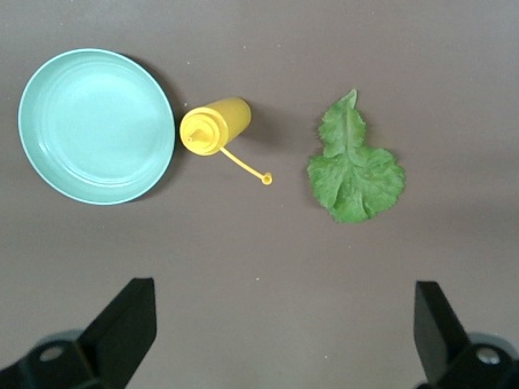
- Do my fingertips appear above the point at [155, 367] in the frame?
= yes
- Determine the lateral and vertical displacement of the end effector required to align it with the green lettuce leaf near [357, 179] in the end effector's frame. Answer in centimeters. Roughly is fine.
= right 6, down 5
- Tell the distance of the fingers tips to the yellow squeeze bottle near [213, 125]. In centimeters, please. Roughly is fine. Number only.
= 28
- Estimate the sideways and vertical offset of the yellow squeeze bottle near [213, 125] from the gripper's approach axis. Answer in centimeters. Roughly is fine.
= left 9, up 3
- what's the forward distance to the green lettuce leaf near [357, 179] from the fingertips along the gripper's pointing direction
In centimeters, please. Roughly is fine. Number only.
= 40
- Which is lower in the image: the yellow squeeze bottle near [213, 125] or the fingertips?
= the fingertips
